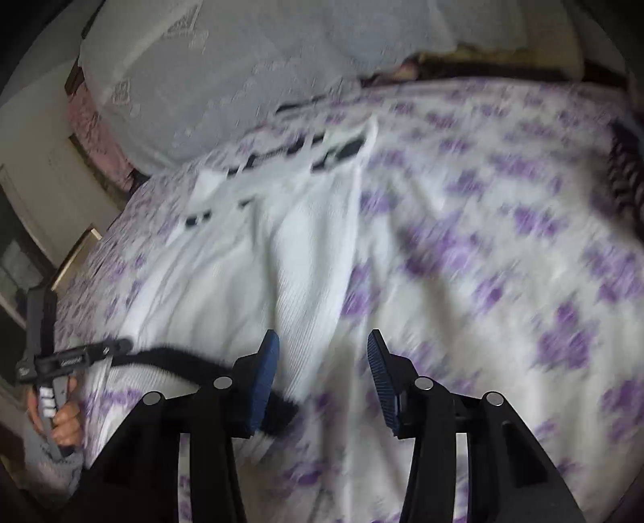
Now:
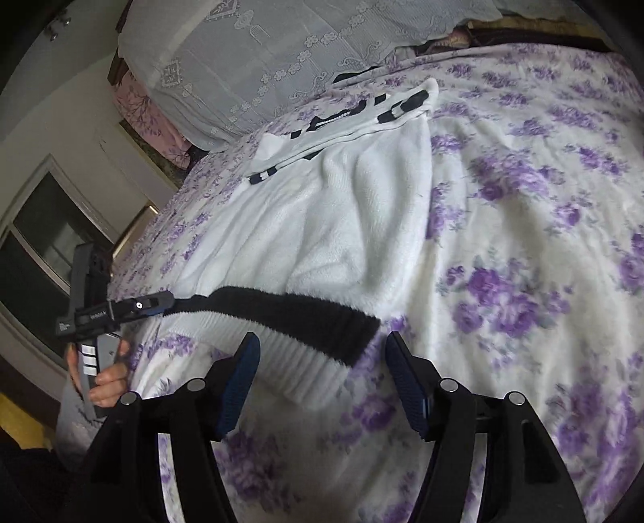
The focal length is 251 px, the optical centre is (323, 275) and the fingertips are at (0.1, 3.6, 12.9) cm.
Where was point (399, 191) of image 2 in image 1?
[320, 262]
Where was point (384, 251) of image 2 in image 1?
[303, 332]
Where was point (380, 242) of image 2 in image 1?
[299, 320]
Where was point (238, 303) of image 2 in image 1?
[181, 363]
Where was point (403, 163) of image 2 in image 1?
[329, 226]
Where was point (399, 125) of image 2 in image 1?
[331, 177]
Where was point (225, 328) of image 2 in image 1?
[173, 388]
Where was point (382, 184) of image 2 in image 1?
[306, 251]
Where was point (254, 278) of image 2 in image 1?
[192, 341]
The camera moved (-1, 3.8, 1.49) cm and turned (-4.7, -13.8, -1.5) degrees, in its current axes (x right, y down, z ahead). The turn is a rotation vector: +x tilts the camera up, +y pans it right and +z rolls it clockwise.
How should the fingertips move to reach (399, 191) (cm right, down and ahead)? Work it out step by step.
Same point in image 1: (320, 262)
Lens distortion: too large to triangulate
Estimated depth ≈ 17.0 cm
Right of the camera ≈ 5.5 cm
Down from the camera ≈ -6.1 cm
Offset = (right, down, depth) - fingertips = (5.5, -6.1, 17.0) - (0.1, 3.6, 12.9) = (5.4, -9.7, 4.1) cm
Is that point where the fingertips would close? no
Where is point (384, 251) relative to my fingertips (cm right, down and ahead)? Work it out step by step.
Same point in image 1: (303, 332)
Lens distortion: small
Corrected for the turn = (303, 332) rotated by (4.7, 13.8, 1.5) degrees = (363, 311)
Parallax in y = 311 - 251 = 60 px
Pixels from centre = 311 - 275 = 36 px
Depth = (focal length × move down - pixels from centre × move ahead) / parallax = (251 × 3.8 - 36 × 1.49) / 60 = (953.8 - 53.64) / 60 = 900.16 / 60 = 15.0 cm
Right of the camera = (x - centre x) × depth / focal length = (384 - 323) × 15.0 / 251 = 3.6 cm
Down from the camera = (y - centre y) × depth / focal length = (251 - 275) × 15.0 / 251 = -1.4 cm
Offset = (right, down, depth) - fingertips = (3.6, -1.4, 15.0) - (0.1, 3.6, 12.9) = (3.5, -5.0, 2.1) cm
Is that point where the fingertips would close? no
